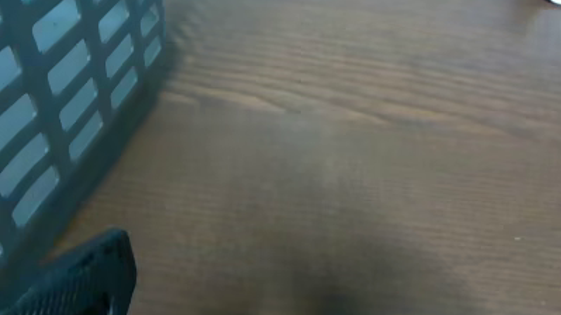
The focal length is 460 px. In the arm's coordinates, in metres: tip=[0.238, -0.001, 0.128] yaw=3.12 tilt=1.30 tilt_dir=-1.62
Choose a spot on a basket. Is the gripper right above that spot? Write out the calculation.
Basket: pixel (31, 11)
Where the gripper would land: below the picture
Offset right in the picture ≈ -0.112 m
Offset up in the picture ≈ 0.091 m
Picture right, in the arm's axes = (cos(yaw), sin(yaw)) = (cos(3.12), sin(3.12)) = (-1.000, 0.022)
Picture up, in the arm's axes = (-sin(yaw), cos(yaw)) = (-0.022, -1.000)
Move = offset right × picture right + offset up × picture up = -0.112 × (-1.000, 0.022) + 0.091 × (-0.022, -1.000) = (0.110, -0.093) m
Target = tip + move = (0.238, -0.001) + (0.110, -0.093) = (0.348, -0.094) m
Length of the move = √(0.110² + (-0.093)²) = 0.144 m
Lined up (within 0.02 m)? 0.144 ≥ 0.02, so no
